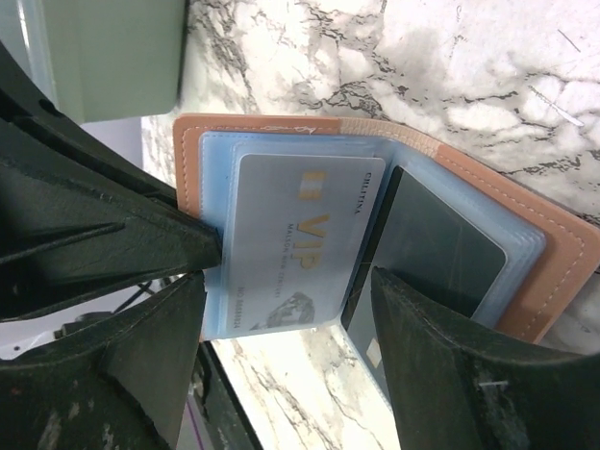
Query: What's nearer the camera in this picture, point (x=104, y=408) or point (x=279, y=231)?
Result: point (x=104, y=408)
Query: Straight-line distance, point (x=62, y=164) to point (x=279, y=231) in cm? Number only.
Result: 7.5
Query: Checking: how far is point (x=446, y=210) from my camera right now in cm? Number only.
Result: 11.5
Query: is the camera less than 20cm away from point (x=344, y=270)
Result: yes
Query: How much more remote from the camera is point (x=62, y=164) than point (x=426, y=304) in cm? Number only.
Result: 2.1
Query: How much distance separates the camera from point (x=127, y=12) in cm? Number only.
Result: 29.9
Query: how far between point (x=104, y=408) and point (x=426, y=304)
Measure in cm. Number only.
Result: 7.9
